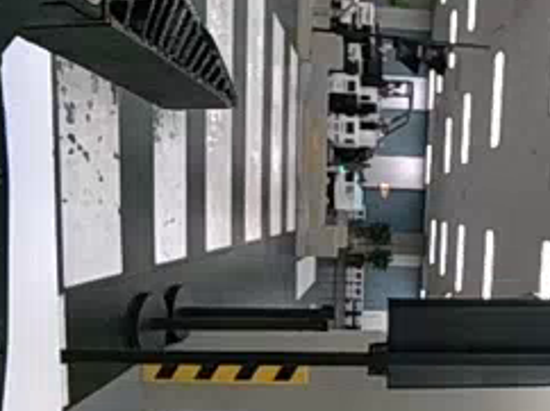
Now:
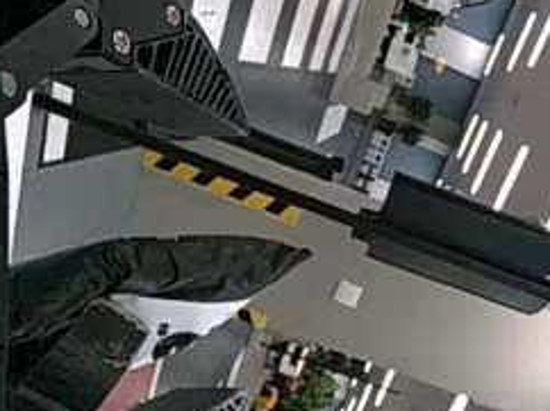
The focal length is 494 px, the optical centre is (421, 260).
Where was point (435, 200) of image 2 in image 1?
[437, 311]
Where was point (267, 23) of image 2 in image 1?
[222, 210]
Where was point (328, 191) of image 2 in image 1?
[330, 340]
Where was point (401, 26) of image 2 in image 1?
[337, 170]
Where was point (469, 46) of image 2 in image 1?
[403, 165]
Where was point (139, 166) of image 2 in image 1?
[142, 383]
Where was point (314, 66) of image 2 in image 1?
[274, 232]
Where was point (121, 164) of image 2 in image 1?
[125, 387]
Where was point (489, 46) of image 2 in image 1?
[421, 158]
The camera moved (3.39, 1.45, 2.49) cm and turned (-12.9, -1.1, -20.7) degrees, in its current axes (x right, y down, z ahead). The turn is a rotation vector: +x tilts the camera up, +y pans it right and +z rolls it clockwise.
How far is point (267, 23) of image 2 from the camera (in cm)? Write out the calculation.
Same point in image 1: (222, 210)
Lens distortion: small
Corrected for the turn = (222, 210) rotated by (12.9, 1.1, 20.7) degrees = (273, 25)
Parallax in x = 273 − 267 = 6 px, too small to triangulate
Estimated depth ≈ 298.5 cm
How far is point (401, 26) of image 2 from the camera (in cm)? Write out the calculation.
Same point in image 1: (337, 170)
Lens distortion: small
Corrected for the turn = (337, 170) rotated by (12.9, 1.1, 20.7) degrees = (401, 26)
Parallax in x = 401 − 401 = 0 px, too small to triangulate
Estimated depth ≈ 795.2 cm
